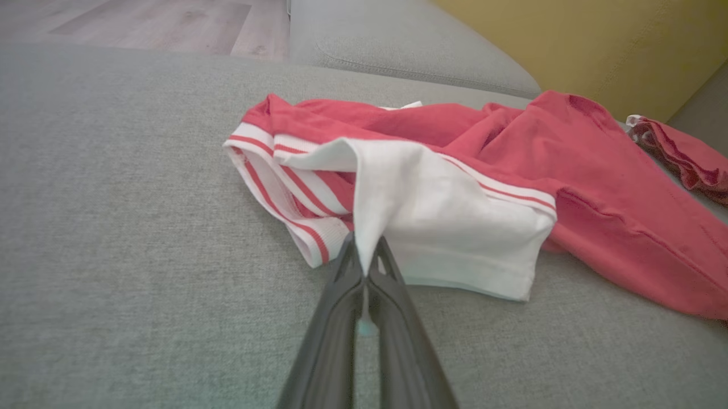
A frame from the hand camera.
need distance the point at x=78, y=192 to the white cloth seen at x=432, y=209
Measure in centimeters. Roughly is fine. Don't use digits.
eighteen centimetres
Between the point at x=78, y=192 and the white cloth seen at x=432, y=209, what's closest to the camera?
the white cloth seen at x=432, y=209
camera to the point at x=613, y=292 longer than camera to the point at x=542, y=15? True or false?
false
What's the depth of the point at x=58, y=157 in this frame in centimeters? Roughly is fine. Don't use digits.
fifteen centimetres
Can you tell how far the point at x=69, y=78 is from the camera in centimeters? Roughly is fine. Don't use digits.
twenty-one centimetres
